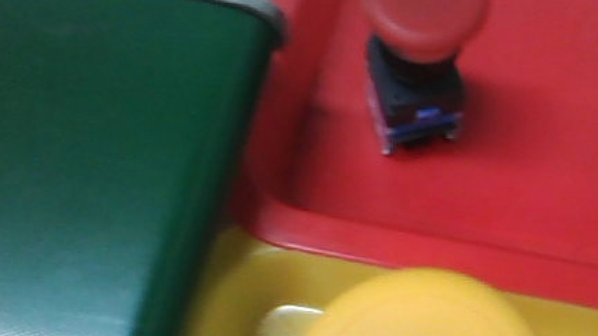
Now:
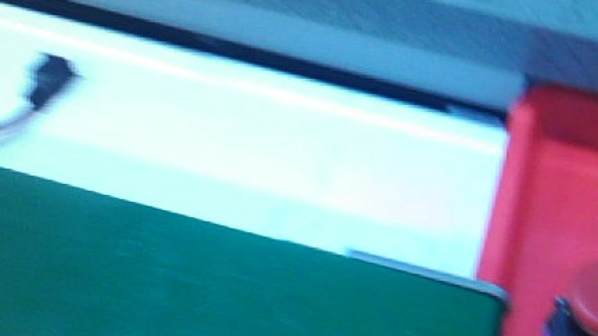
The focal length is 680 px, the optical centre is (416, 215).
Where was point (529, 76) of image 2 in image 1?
out of view
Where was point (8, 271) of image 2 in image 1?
out of view
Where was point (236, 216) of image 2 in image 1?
out of view
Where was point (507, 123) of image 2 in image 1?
out of view
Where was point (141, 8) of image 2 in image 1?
out of view
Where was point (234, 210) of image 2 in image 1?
out of view
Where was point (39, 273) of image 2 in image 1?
out of view
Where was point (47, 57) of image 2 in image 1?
out of view
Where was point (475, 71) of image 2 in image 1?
out of view
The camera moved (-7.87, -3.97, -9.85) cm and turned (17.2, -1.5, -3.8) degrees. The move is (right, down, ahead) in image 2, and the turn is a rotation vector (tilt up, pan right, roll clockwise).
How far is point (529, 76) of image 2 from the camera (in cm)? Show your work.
Match in image 1: out of view, so can't triangulate
Depth by eye: about 43.2 cm
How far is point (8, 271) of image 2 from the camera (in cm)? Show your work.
Match in image 1: out of view, so can't triangulate
Depth by eye: about 30.0 cm
